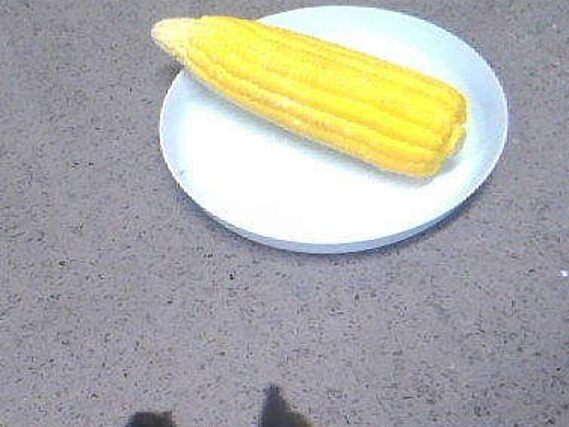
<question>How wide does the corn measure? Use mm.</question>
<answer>about 48 millimetres</answer>
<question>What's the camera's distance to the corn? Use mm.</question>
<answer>about 365 millimetres</answer>
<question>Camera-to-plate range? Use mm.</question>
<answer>about 389 millimetres</answer>
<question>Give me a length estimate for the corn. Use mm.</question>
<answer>about 184 millimetres</answer>
